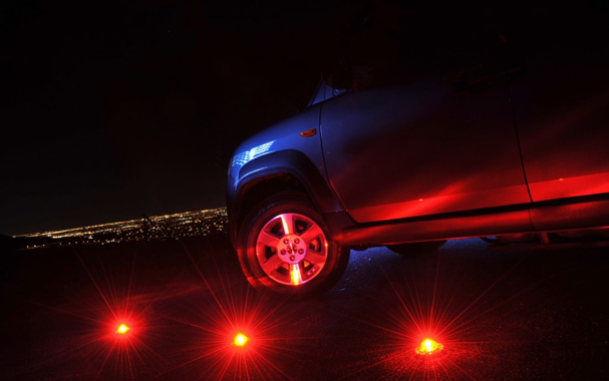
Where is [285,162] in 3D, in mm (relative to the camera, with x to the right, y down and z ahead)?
(-149, -219, 2804)

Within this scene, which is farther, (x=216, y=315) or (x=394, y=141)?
(x=216, y=315)

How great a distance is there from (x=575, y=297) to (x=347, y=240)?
145 centimetres

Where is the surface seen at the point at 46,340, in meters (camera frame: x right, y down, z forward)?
(-2.28, 1.33, 3.18)

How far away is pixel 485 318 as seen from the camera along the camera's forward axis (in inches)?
80.8

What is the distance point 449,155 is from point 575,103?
2.19 ft

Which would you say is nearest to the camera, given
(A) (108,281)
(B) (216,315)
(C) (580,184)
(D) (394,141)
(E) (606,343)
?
(E) (606,343)

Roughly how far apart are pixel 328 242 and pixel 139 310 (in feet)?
7.14

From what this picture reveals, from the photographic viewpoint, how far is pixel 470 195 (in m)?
2.14

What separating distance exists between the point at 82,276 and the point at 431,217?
6117mm

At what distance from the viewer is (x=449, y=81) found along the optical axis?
2.12m

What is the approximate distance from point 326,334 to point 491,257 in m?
1.99

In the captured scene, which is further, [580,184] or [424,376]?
[580,184]

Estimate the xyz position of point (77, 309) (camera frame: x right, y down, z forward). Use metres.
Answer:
(-2.68, 1.41, 4.24)

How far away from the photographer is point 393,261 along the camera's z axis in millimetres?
3891

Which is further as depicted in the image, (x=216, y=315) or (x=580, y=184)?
(x=216, y=315)

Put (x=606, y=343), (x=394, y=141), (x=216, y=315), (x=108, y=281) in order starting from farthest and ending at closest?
1. (x=108, y=281)
2. (x=216, y=315)
3. (x=394, y=141)
4. (x=606, y=343)

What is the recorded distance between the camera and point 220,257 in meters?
6.29

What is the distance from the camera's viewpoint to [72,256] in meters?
7.71

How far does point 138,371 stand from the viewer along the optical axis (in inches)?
84.7

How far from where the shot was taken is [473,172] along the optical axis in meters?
2.09

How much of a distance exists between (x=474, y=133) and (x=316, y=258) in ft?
4.78

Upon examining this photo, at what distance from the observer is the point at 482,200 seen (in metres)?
2.11
